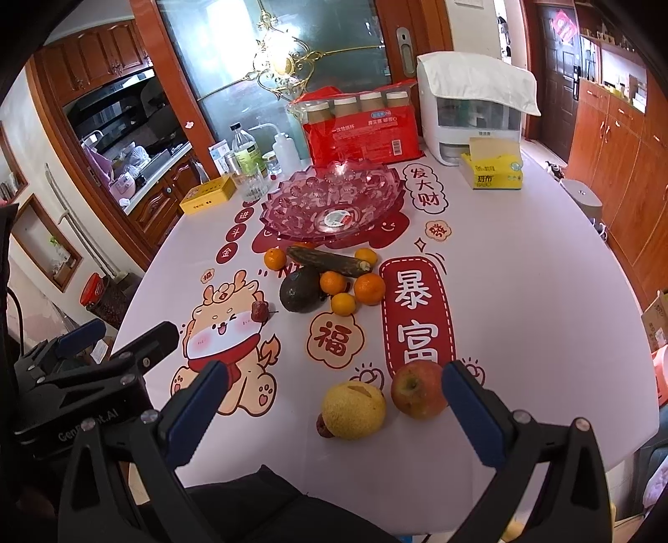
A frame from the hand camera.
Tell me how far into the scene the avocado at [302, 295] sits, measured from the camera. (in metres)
The camera is 0.36 metres from the avocado at [302, 295].

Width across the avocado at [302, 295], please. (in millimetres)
About 59 millimetres, judging by the image.

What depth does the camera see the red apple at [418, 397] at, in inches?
9 inches from the camera.

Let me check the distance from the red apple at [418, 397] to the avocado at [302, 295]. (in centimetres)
Just about 21 centimetres.

